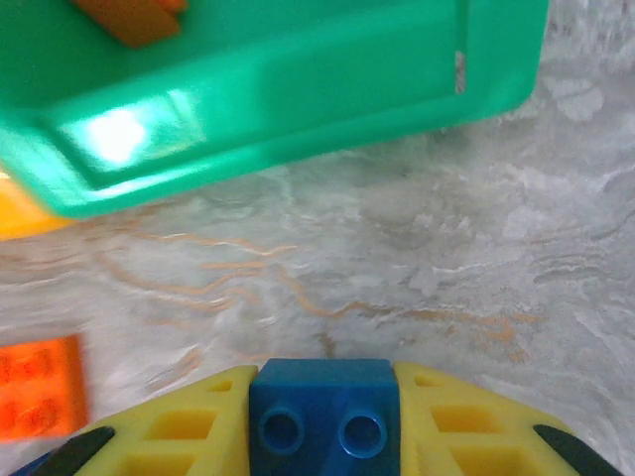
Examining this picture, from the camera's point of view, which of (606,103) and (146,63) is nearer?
(606,103)

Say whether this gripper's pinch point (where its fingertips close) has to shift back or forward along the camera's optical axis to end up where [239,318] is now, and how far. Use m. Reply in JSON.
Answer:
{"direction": "forward", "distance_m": 0.032}

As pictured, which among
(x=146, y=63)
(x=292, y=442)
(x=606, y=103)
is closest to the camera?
(x=292, y=442)

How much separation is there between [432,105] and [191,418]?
80mm

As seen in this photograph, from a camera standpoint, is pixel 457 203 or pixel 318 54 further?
pixel 457 203

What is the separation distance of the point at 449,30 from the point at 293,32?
3.1 cm

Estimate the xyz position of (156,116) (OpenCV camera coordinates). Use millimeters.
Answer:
(-36, -27, 85)

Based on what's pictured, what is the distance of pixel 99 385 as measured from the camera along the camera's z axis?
13.4 centimetres

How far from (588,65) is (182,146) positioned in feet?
0.373

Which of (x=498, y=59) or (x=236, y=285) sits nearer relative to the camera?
(x=498, y=59)

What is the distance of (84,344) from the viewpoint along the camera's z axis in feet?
0.445

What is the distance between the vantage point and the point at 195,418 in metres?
0.071

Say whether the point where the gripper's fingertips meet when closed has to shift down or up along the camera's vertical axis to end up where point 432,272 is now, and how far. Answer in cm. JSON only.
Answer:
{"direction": "up", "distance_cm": 2.5}

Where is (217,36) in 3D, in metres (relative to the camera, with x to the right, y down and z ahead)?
(-0.033, -0.066, 0.125)

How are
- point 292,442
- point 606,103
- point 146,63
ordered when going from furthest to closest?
point 146,63, point 606,103, point 292,442

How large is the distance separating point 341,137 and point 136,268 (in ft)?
0.288

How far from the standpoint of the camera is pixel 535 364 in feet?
0.357

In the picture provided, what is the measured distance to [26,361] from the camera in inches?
4.98

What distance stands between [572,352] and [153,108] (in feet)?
0.409

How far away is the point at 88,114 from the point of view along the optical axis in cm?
8.4

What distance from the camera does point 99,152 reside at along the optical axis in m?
0.089

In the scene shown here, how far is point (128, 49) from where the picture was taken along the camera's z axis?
0.128 metres

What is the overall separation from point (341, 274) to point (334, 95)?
56 millimetres

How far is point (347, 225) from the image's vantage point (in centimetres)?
12.0

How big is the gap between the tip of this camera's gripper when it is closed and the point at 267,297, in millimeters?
39

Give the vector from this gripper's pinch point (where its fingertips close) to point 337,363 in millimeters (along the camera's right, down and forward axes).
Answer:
(4, -5, 1)

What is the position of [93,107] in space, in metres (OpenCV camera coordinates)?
(-0.049, -0.028, 0.083)
